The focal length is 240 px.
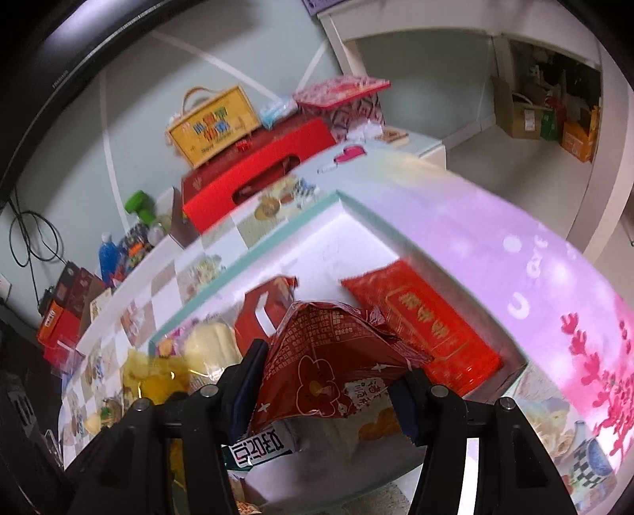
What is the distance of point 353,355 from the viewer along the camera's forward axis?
89 mm

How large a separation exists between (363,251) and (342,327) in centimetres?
13.9

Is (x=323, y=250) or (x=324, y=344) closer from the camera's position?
(x=324, y=344)

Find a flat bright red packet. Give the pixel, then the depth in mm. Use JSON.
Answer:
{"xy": [428, 329], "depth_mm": 143}

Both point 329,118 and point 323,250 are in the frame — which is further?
point 329,118

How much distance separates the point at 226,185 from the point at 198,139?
0.606 ft

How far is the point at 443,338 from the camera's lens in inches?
5.38

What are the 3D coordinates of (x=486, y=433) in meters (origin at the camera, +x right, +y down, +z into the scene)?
(0.056, 0.052, 0.056)

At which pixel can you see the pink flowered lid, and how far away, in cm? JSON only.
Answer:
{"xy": [343, 91], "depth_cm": 42.2}

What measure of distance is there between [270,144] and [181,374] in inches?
16.69

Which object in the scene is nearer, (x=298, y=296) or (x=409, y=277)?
(x=409, y=277)

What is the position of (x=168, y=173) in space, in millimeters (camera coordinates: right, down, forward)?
(-419, -292, 527)

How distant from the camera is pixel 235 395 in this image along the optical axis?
7.1 cm

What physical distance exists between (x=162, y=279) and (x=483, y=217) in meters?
0.445

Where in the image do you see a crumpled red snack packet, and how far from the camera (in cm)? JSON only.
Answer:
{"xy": [325, 357], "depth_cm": 9.2}

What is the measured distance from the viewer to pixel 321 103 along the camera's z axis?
1.333 ft

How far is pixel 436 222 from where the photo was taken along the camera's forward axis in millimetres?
210

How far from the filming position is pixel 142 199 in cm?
48.7

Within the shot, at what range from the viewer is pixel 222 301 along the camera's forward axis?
25.7cm

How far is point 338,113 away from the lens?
46.8 cm
